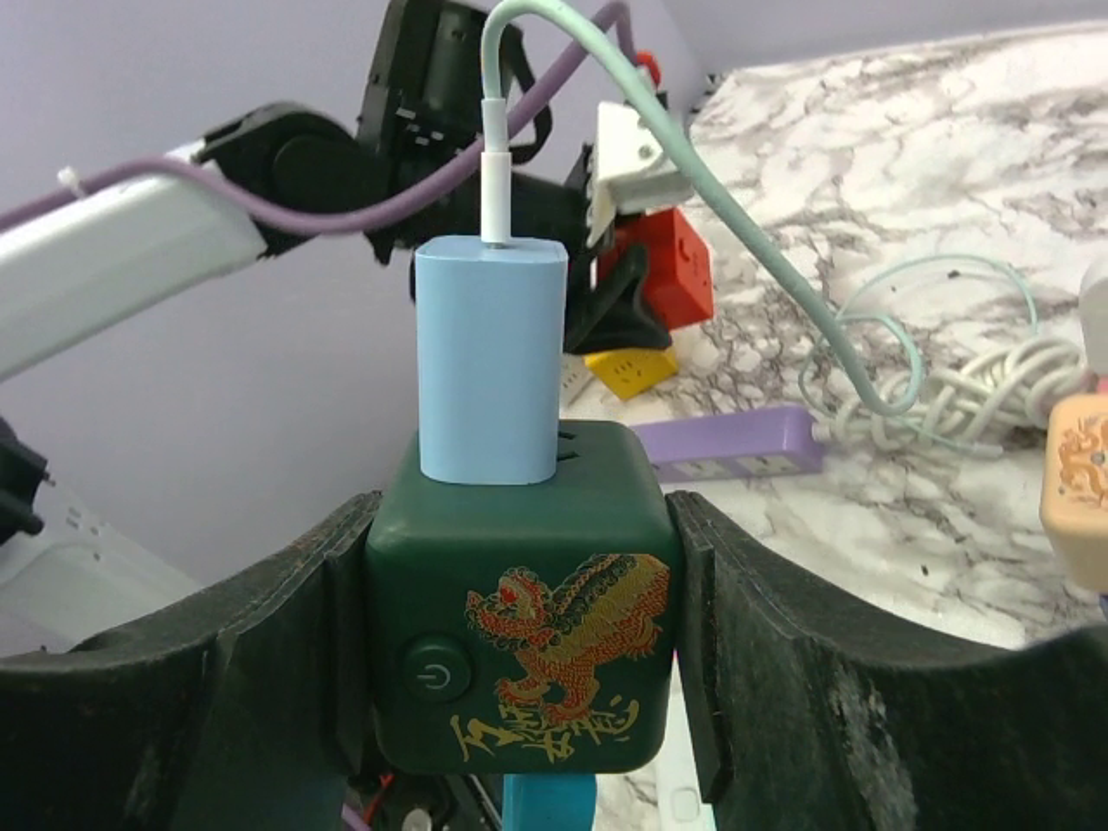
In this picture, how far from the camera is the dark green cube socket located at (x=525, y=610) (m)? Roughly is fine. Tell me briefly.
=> The dark green cube socket located at (x=525, y=610) appears at a camera distance of 0.12m.
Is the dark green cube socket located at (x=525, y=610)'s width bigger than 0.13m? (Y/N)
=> N
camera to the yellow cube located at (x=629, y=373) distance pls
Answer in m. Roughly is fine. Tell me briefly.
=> In camera coordinates, the yellow cube located at (x=629, y=373) has a depth of 0.59m.
